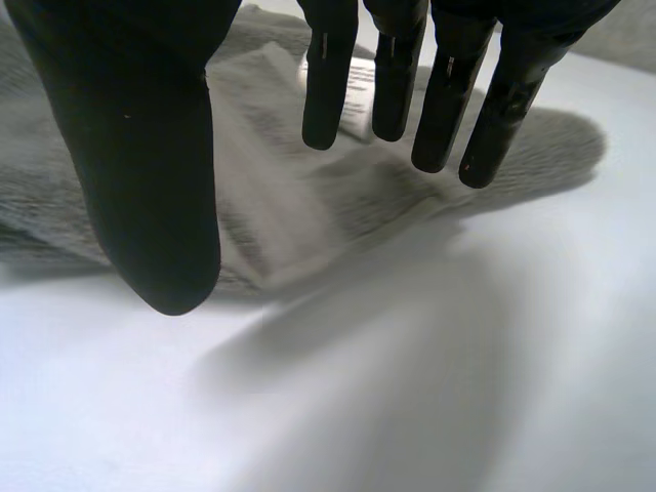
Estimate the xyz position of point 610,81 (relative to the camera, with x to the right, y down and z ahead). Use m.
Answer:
(0.331, -0.187, 0.463)

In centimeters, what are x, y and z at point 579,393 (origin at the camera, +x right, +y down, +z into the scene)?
(13.0, 7.7, 20.4)

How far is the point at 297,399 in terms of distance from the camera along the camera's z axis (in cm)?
19.6

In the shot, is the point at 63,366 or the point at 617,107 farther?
the point at 617,107

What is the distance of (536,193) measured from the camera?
0.297 metres

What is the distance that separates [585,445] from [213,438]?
0.174 metres

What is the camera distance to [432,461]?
0.181 meters

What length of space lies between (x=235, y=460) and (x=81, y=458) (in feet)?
0.225

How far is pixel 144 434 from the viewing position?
185 millimetres

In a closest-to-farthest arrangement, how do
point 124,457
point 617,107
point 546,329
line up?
point 124,457 < point 546,329 < point 617,107

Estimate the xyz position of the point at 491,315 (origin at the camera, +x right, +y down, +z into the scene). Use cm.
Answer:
(9.6, 4.2, 23.1)

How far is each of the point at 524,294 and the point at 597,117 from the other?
25.4 centimetres

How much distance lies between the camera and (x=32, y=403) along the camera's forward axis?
0.193m

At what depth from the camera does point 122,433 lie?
0.185 meters

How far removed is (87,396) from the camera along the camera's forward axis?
0.640ft

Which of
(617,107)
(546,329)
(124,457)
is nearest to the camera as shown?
(124,457)

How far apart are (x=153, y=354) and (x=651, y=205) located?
0.357 metres

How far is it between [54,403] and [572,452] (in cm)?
24.6

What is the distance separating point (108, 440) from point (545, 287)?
0.823ft

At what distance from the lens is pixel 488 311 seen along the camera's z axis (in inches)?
9.15

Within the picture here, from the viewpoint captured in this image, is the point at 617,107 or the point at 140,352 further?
the point at 617,107

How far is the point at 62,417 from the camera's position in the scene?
0.189 m

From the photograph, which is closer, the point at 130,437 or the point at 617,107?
the point at 130,437
